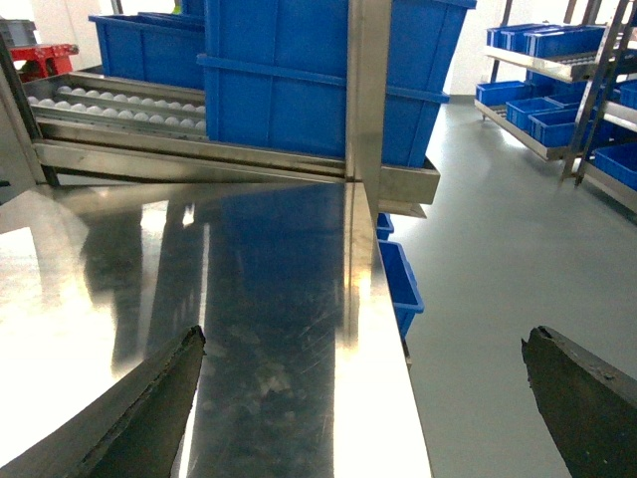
Query: How far away does the surface at <18, 98> sit from the point where this was shot? (in cm)
Result: About 68.2 centimetres.
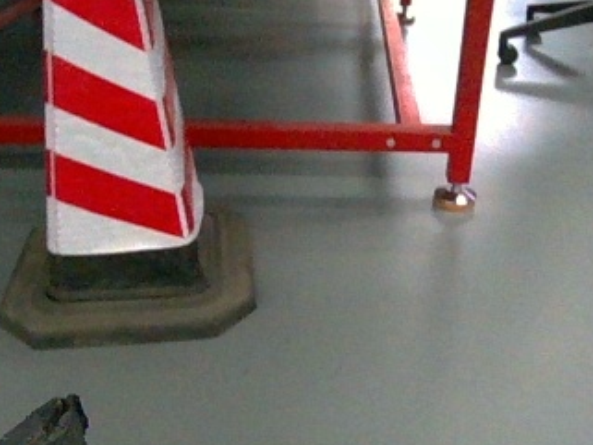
Query: How far away does the surface at <560, 69> sit from the point where this was shot? (in cm)
Result: About 212.3 centimetres.
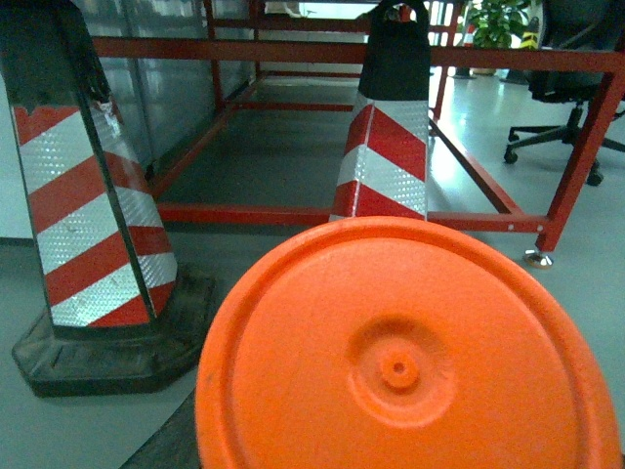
Query: How far away does the capacitor at <400, 362> sit from the point where this was shot? (in cm)
Result: About 7.5 centimetres.
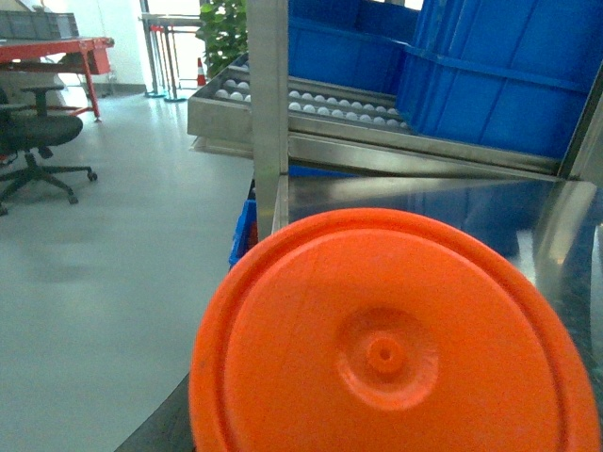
Query: How far away does the surface at <482, 21> sit from the point where this was shot? (in cm)
Result: About 70.2 centimetres.
